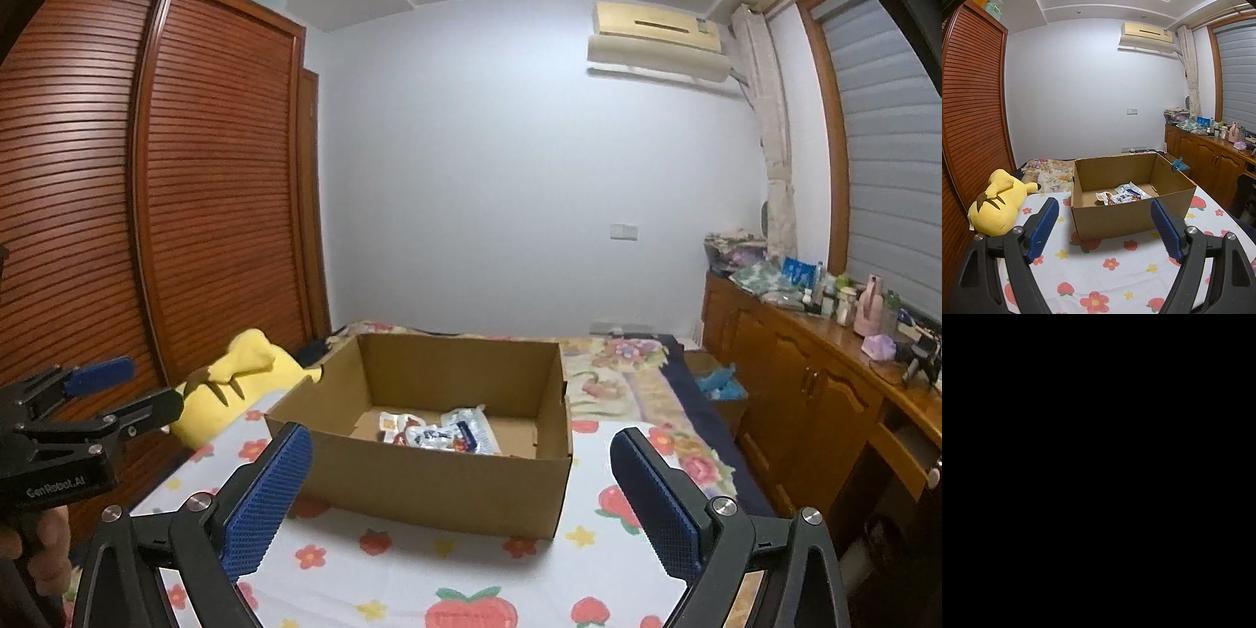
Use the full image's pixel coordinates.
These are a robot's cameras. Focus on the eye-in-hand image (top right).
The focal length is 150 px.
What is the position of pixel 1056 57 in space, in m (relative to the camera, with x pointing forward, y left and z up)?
(1.725, 0.622, 1.439)

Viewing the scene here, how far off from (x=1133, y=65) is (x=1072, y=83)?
953 millimetres

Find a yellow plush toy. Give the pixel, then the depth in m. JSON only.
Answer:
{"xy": [995, 201], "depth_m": 0.534}

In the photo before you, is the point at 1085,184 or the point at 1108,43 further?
the point at 1108,43

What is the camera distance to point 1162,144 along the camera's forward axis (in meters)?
2.386

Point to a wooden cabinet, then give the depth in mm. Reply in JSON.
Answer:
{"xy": [1207, 157], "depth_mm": 1330}

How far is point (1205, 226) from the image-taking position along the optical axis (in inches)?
12.19

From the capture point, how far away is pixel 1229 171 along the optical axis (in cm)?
101.0

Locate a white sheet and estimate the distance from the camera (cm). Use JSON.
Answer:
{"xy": [1107, 270], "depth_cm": 24.6}

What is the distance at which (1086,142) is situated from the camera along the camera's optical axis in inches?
88.44

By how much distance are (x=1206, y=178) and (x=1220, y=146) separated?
0.437m

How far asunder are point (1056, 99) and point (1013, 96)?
0.714 metres

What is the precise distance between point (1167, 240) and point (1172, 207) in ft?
0.934

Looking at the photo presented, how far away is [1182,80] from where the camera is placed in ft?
6.551

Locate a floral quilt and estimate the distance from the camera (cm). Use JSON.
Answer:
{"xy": [1049, 174], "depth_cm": 123.5}

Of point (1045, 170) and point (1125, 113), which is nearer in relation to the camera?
point (1045, 170)

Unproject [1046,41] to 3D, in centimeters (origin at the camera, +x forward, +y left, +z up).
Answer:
(160.1, 79.3, 171.8)

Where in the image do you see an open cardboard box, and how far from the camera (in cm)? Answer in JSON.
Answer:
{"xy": [1114, 222], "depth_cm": 30.6}

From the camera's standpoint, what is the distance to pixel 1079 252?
297 mm

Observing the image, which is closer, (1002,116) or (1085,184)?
(1085,184)

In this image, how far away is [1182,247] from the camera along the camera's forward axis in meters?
0.061

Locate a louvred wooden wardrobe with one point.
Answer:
[962, 116]

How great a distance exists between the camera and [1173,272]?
8.42 inches
